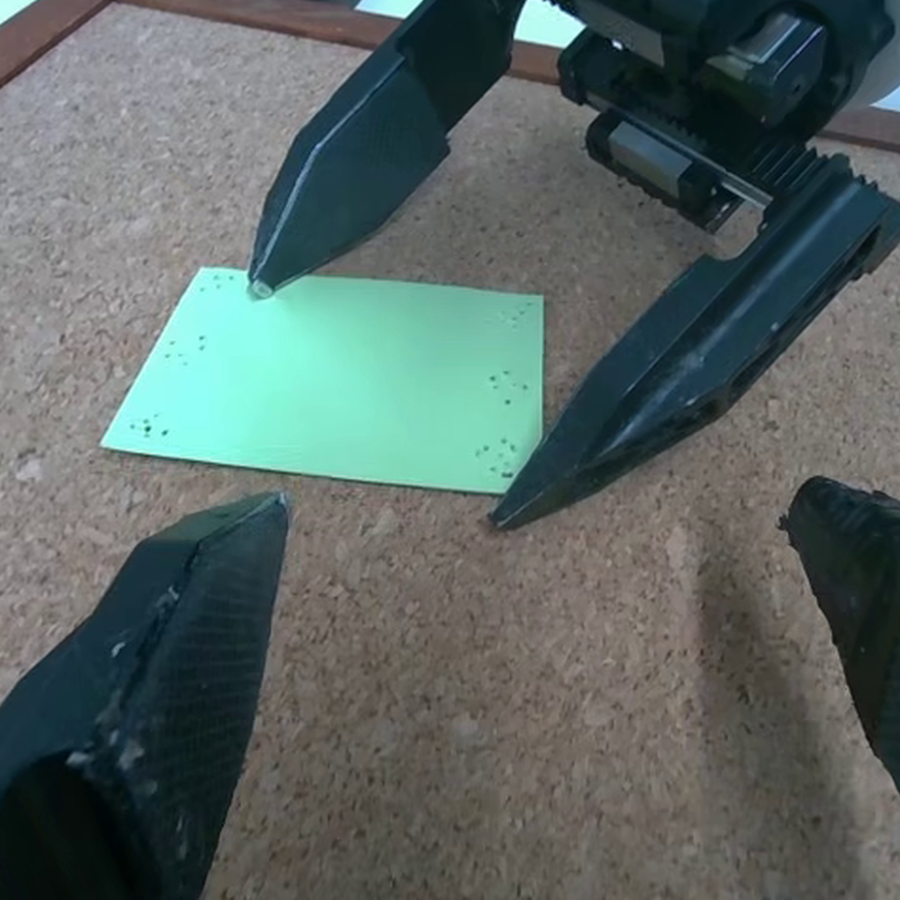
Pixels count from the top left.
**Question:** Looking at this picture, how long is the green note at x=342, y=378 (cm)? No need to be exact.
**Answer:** 8

